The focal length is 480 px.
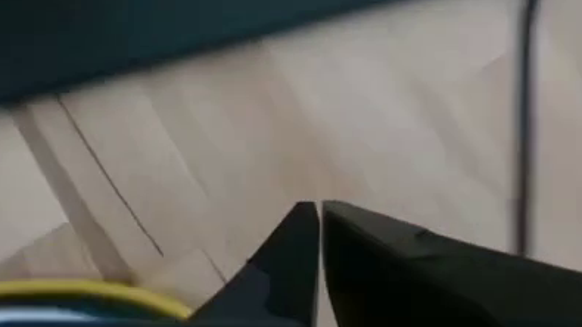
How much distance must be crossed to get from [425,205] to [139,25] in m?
0.116

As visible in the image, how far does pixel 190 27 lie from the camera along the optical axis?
163mm

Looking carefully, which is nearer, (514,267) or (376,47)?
(514,267)

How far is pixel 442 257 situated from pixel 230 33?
0.387 ft

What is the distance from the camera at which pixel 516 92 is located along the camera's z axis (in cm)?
16.7

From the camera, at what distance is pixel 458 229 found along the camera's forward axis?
0.538 feet

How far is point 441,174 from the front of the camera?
0.164 m

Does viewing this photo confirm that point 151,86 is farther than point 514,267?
Yes

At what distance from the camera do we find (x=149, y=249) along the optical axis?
0.525ft

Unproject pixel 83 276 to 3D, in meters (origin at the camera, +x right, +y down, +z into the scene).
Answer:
(-0.070, 0.038, 0.159)

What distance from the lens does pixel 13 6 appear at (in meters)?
0.161

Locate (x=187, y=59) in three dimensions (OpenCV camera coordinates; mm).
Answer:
(-36, -36, 163)

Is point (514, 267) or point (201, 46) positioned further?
point (201, 46)

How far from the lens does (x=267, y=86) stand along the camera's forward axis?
163 millimetres

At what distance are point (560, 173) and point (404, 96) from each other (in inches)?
2.33

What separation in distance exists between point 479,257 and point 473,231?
3.98 inches

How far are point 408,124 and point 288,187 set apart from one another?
1.84 inches

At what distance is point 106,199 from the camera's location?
0.160 metres

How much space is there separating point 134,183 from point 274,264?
0.101 metres

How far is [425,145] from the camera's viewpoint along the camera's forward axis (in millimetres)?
165

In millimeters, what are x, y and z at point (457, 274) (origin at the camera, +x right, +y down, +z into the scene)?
(21, 14, 62)
